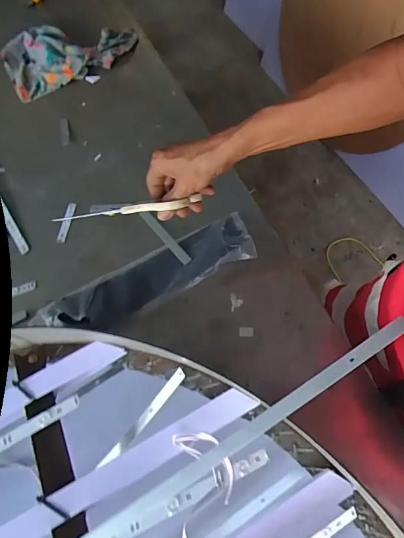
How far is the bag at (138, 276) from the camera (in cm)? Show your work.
Endpoints: (47, 325), (246, 228)
True span ≈ 33.9 cm
Span in the image = sqrt((246 - 47)^2 + (325 - 228)^2) = 221 px
Focal length ≈ 380 px
Depth = focal length * true span / span in the image = 380 * 33.9 / 221 = 58.3 cm
